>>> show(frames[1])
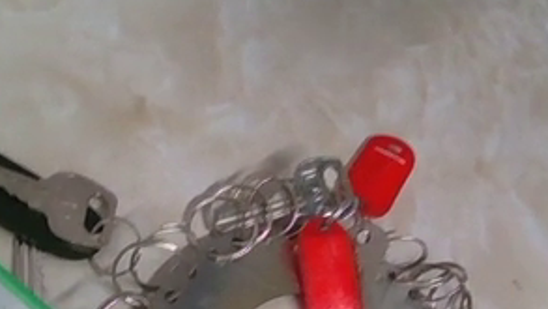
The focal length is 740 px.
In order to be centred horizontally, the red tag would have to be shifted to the left.
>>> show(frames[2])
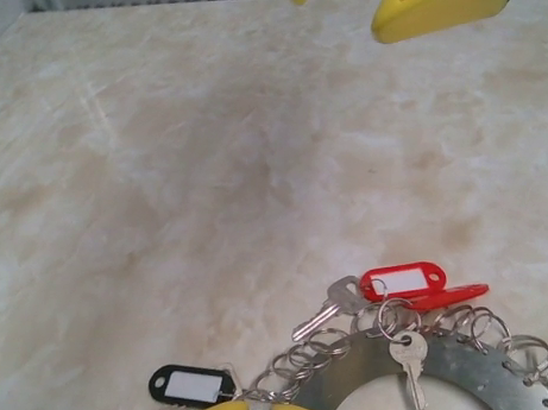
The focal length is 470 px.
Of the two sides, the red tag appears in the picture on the right.
